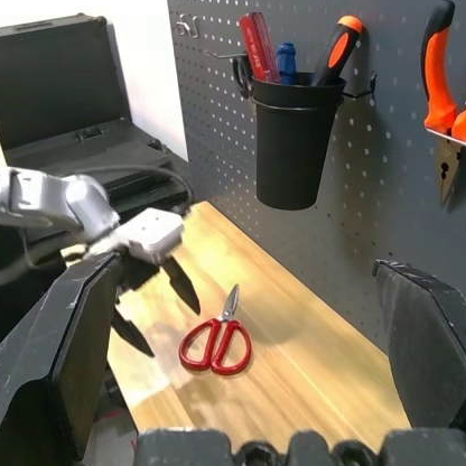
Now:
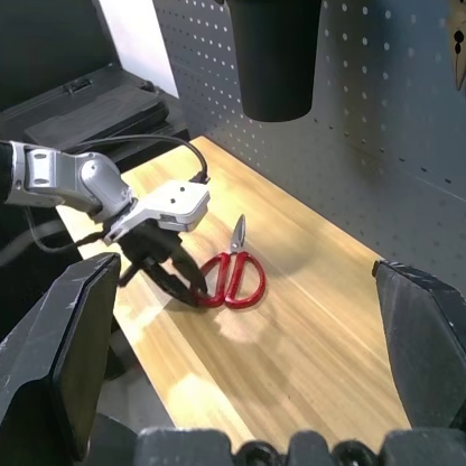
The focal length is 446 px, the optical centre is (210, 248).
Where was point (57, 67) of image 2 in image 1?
[72, 115]
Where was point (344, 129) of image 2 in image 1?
[341, 219]
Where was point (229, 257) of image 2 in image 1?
[219, 323]
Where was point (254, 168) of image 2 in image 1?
[253, 238]
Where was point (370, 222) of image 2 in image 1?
[356, 303]
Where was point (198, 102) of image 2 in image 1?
[207, 171]
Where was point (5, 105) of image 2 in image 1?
[18, 143]
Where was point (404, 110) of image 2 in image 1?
[395, 213]
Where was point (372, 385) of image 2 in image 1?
hidden
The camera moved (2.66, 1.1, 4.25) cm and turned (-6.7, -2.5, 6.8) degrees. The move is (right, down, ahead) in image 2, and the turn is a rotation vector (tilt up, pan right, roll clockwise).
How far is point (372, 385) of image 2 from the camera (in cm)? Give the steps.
Same point in image 1: hidden, so can't triangulate
Depth by eye: about 39.2 cm
